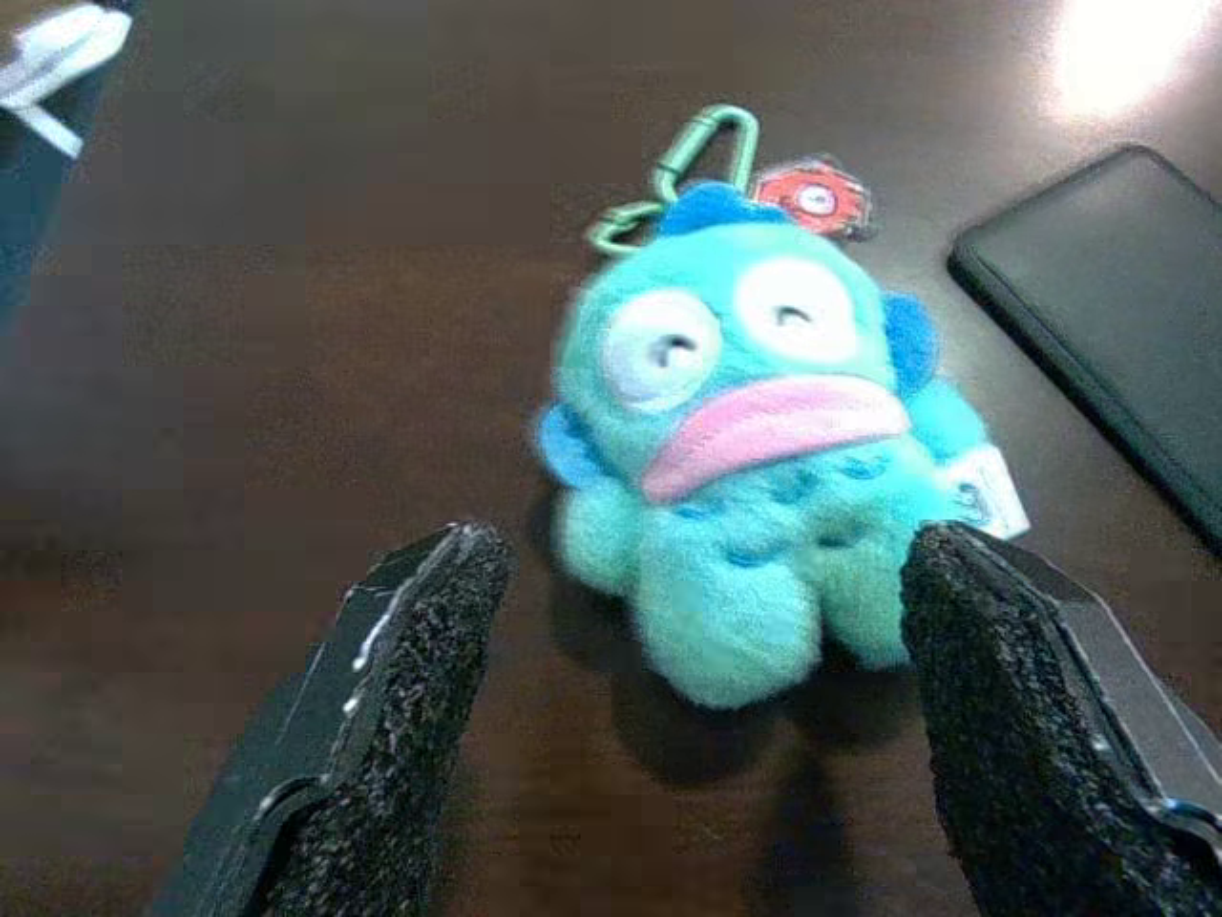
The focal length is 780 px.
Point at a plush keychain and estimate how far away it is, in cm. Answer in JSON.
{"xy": [755, 447], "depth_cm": 12.3}
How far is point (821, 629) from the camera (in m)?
0.132
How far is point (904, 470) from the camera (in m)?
0.125
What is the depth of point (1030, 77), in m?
0.224
